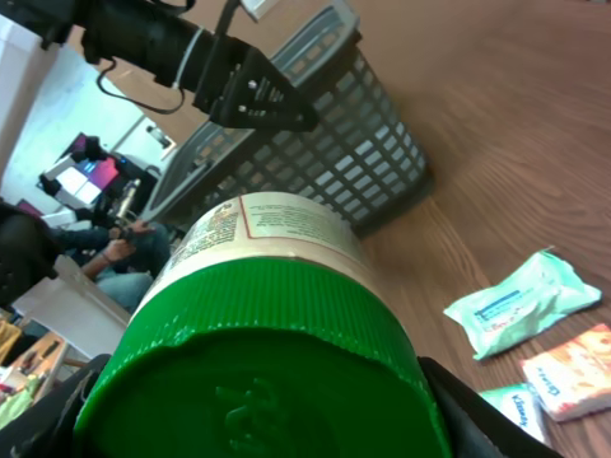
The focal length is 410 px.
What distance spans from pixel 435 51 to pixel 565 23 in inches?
11.43

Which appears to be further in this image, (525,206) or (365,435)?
(525,206)

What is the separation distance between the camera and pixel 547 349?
15.73 inches

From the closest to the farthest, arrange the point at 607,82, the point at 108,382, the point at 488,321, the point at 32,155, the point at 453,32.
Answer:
the point at 108,382
the point at 488,321
the point at 607,82
the point at 453,32
the point at 32,155

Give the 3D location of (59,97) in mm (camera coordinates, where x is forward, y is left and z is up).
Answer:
(2445, 1532, 821)

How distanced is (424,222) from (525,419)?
1.059 ft

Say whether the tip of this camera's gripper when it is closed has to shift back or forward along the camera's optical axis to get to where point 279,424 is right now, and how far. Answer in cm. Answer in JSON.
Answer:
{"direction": "back", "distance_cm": 2.3}

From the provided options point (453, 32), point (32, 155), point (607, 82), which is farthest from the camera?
point (32, 155)

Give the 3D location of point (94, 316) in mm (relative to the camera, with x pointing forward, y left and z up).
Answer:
(434, 230, -95)

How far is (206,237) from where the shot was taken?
0.100m

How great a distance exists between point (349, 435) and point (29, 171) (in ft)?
9.596

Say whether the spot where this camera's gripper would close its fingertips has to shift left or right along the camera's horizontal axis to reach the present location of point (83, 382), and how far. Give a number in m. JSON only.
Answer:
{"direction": "left", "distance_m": 0.034}

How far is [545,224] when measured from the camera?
0.487 m

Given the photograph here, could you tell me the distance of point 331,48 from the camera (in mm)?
493

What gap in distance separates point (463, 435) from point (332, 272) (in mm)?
37

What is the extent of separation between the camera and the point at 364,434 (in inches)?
2.92

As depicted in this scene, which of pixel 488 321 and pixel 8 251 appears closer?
pixel 8 251

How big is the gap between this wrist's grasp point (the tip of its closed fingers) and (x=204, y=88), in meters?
0.302

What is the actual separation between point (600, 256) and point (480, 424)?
44.2 cm

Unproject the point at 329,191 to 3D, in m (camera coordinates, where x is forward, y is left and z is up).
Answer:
(0.622, -0.034, 0.056)

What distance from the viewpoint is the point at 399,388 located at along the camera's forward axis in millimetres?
72

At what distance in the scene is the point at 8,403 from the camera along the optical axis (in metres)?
1.543

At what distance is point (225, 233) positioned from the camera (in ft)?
0.320

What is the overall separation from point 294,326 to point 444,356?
0.442 meters

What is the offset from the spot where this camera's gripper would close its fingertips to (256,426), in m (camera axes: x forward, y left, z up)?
(-0.023, 0.001, 0.000)

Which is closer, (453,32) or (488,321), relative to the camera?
(488,321)

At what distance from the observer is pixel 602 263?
418mm
